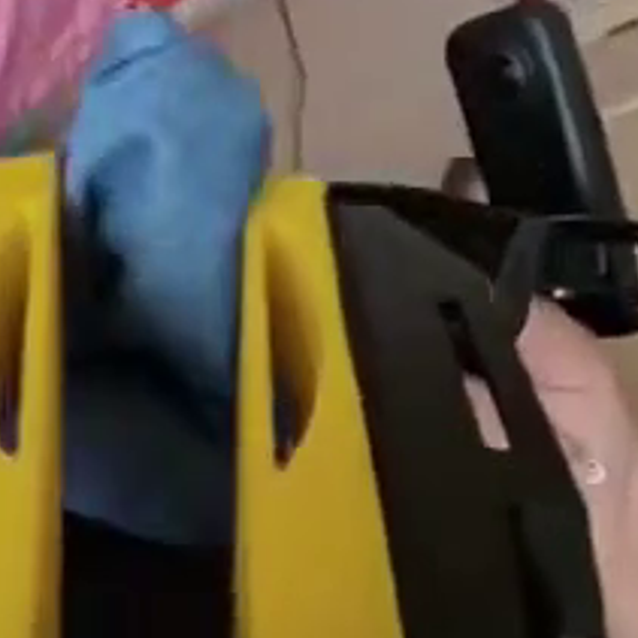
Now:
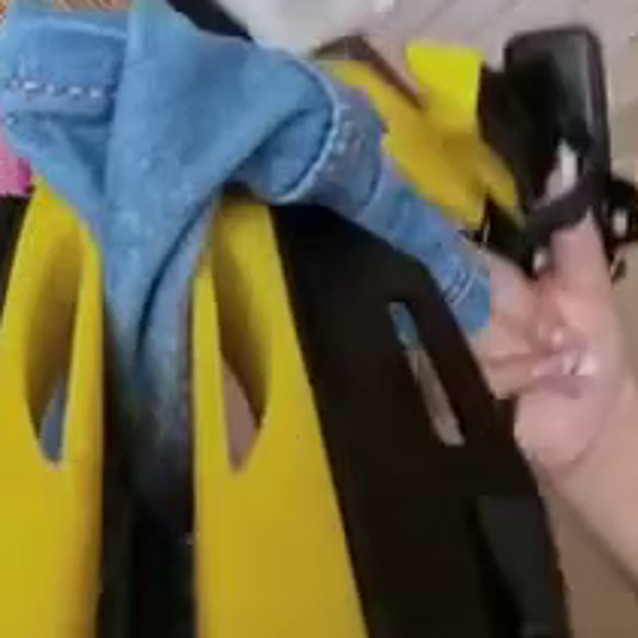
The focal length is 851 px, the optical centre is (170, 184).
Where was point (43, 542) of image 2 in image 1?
moved
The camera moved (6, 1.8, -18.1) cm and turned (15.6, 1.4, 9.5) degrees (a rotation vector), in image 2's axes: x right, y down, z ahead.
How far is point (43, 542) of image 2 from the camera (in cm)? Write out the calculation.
In image 1: it moved, so can't triangulate
Depth by eye ≈ 7.2 cm
